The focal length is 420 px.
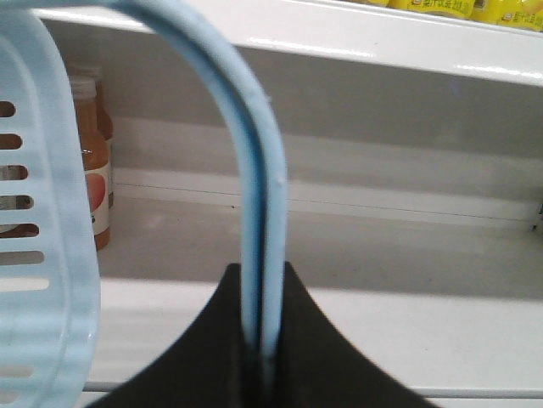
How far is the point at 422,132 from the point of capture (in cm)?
63.0

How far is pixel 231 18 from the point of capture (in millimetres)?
244

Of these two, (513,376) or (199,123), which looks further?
(199,123)

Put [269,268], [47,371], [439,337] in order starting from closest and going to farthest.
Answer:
[269,268] → [47,371] → [439,337]

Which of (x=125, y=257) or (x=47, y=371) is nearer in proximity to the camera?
(x=47, y=371)

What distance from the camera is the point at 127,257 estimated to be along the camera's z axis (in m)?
0.484

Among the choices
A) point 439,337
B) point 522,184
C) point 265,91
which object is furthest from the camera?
point 522,184

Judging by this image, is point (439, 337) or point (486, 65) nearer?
point (486, 65)

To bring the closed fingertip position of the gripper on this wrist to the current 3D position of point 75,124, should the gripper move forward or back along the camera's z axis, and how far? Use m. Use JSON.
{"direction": "forward", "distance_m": 0.109}

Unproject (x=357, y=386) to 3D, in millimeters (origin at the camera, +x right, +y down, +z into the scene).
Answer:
(14, 28, 60)

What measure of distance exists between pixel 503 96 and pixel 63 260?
622mm

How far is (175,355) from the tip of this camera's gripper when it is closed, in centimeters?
4.8

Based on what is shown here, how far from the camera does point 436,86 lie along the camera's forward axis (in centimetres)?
60.0

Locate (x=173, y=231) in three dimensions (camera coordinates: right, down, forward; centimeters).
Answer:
(-11.3, 5.9, 54.1)

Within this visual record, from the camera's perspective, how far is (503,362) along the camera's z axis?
41.1 cm

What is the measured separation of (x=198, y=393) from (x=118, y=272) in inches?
16.77

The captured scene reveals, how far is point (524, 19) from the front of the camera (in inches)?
13.93

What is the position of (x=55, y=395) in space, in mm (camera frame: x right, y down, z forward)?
(-107, 109, 220)

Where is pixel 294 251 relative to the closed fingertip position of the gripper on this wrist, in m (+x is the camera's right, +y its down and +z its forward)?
(0.043, 0.053, 0.417)

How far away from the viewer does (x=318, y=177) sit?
2.136ft

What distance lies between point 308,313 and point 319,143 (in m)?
0.554

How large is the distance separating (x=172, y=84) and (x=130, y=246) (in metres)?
0.210

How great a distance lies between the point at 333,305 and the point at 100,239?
27.4 cm

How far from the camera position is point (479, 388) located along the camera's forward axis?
1.248ft

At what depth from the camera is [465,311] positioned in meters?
0.474

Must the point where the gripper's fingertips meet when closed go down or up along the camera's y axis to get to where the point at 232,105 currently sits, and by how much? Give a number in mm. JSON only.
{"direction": "up", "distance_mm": 46}

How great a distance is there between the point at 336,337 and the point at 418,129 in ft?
1.986
